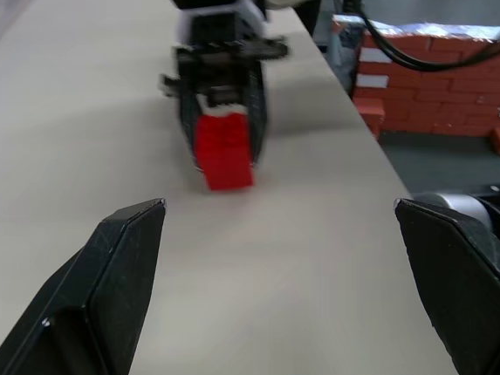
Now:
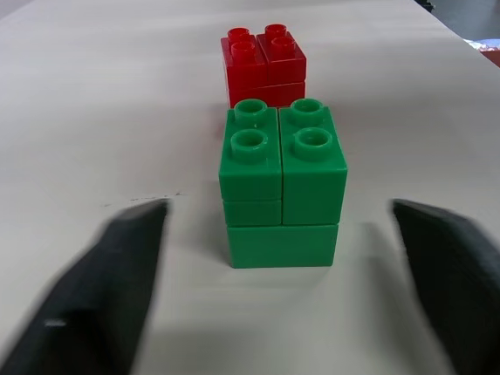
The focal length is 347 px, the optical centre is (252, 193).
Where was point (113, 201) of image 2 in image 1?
hidden
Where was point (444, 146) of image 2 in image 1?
[307, 165]
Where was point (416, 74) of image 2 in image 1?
[302, 109]
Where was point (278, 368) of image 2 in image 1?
[211, 291]
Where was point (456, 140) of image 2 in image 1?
[315, 161]
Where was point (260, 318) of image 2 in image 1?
[202, 271]
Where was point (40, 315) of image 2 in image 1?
on the gripper
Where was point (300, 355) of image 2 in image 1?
[221, 284]
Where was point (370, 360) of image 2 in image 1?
[251, 283]
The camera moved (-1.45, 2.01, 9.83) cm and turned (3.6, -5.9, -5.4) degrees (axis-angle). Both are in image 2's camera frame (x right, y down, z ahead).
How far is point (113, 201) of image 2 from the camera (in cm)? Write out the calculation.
Match in image 1: hidden, so can't triangulate
Depth by eye ≈ 12.7 cm
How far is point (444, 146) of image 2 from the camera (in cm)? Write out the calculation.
Match in image 1: (307, 165)
Lens distortion: small
Corrected for the turn = (307, 165) rotated by (-3.6, 5.9, 5.4) degrees = (346, 194)
Parallax in x = 346 - 444 = -98 px
Pixels from centre = 346 - 252 = 94 px
Depth = (focal length * move right - pixels from centre * move ahead) / parallax = (347 * (-1.45) - 94 * 9.83) / (-98) = (-503.15 - 924.02) / (-98) = -1427.17 / (-98) = 14.6 cm
